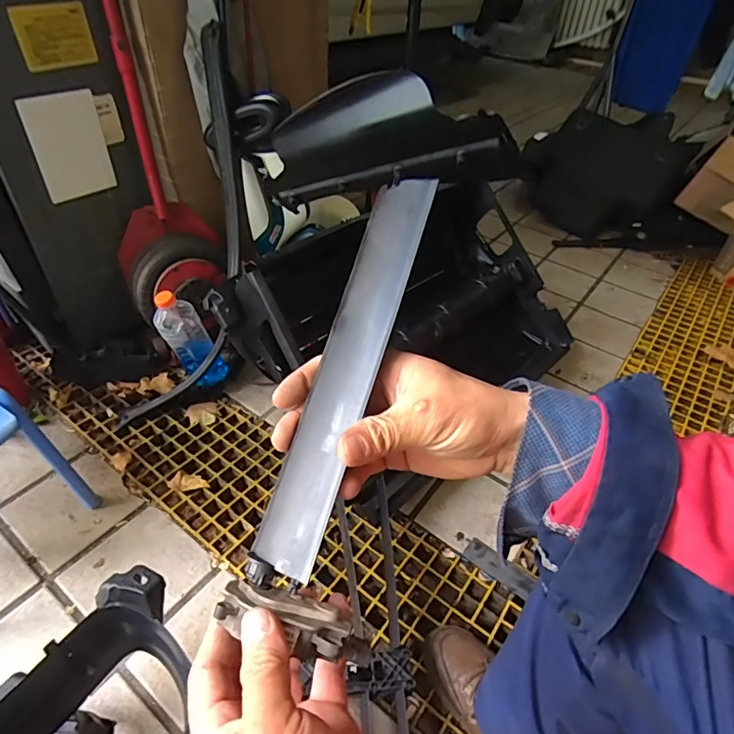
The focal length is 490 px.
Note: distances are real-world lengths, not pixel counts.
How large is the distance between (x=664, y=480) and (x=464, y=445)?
0.409ft

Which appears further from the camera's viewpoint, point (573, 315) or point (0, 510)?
point (573, 315)

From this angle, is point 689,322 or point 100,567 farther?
point 689,322

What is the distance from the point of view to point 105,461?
106.4 cm

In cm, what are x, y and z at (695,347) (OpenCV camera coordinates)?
(102.7, -6.1, 152.9)

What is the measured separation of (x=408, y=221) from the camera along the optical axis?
346mm

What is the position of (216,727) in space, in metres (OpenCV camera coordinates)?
(-0.076, 0.182, 0.248)

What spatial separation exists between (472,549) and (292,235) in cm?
87.3

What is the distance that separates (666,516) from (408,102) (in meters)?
0.312

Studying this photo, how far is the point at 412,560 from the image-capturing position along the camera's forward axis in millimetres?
970

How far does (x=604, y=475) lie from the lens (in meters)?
0.306

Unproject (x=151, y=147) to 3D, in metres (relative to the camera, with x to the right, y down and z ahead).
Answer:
(-0.522, -0.529, 1.182)

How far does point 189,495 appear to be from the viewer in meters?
1.016

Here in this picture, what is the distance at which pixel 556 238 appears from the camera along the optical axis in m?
2.083

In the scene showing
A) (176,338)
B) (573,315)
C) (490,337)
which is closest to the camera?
(176,338)

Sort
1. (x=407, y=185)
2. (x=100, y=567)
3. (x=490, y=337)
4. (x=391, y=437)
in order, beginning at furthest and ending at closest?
(x=490, y=337), (x=100, y=567), (x=407, y=185), (x=391, y=437)

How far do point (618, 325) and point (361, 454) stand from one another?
1.589 m

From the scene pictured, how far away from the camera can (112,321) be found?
126.8 centimetres

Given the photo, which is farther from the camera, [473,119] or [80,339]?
[80,339]

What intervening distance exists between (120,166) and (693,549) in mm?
1308

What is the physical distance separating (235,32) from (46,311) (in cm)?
78.5

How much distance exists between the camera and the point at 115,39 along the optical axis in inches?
40.64

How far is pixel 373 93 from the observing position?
1.089 feet
